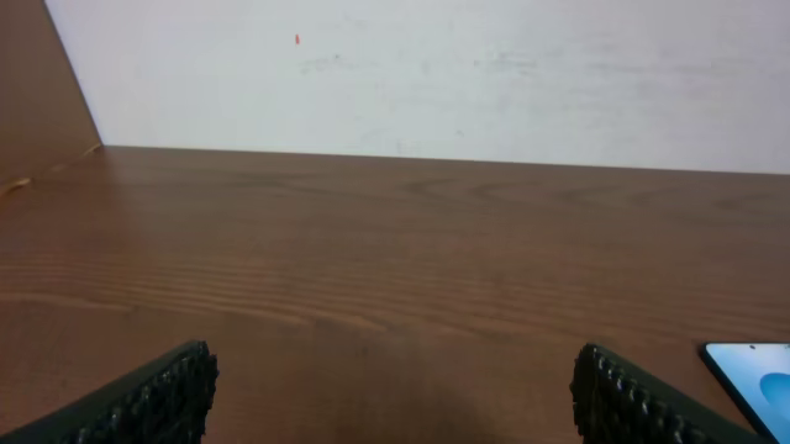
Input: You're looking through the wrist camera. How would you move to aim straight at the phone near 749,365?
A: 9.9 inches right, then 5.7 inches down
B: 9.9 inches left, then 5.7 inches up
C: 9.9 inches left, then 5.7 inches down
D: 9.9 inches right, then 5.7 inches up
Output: A
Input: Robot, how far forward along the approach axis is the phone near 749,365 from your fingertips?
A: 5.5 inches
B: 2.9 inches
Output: A
